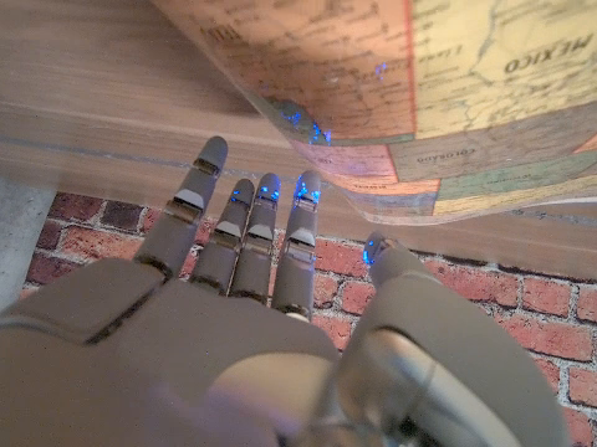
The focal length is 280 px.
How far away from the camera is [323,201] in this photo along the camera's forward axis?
1.252 feet

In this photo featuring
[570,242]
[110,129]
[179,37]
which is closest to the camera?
[179,37]

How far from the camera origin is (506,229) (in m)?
0.381

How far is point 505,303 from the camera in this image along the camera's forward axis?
0.567 meters

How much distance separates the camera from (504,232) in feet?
1.302

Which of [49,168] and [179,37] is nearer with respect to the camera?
[179,37]

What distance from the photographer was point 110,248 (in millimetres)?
551

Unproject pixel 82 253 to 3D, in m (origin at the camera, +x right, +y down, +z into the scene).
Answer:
(-0.460, 0.060, 0.545)

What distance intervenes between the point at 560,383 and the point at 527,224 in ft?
1.293

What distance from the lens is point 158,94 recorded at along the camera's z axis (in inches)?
8.03

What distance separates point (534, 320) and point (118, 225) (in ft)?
2.789

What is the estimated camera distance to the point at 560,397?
1.782 ft

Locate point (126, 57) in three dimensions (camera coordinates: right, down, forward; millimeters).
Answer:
(-111, -98, 171)

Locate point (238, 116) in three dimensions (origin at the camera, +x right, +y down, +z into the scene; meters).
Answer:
(-0.048, -0.078, 0.216)

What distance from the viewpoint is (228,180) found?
35.5 centimetres

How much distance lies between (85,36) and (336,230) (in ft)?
1.395

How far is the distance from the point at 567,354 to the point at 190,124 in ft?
2.421

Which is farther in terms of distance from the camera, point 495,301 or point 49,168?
point 495,301

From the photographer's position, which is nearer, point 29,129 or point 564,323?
point 29,129

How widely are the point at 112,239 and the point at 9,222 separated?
0.231m

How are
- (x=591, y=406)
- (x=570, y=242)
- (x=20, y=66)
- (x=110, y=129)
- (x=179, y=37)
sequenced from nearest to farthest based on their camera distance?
(x=179, y=37) → (x=20, y=66) → (x=110, y=129) → (x=570, y=242) → (x=591, y=406)

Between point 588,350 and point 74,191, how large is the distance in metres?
1.057

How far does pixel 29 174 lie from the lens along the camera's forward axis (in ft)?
1.558
